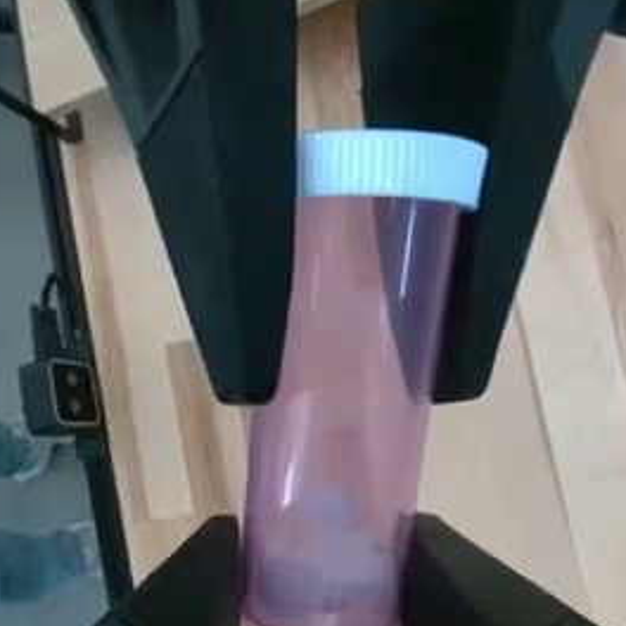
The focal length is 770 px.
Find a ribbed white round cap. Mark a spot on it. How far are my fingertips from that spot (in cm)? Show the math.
Where the fingertips would meet: pixel (312, 552), depth ≈ 10.9 cm
Ribbed white round cap: pixel (404, 164), depth ≈ 7.9 cm
Ahead = object depth − fingertip depth = 7.9 − 10.9 = -3.0 cm
Right of the fingertips ≈ 0.7 cm
Down from the fingertips ≈ -4.5 cm
Distance = √(ahead² + right² + down²) = √((-3.0)² + 0.7² + (-4.5)²) = 5.5 cm
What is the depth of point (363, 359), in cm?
8.6
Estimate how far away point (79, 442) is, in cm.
53.3
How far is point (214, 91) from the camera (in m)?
0.077
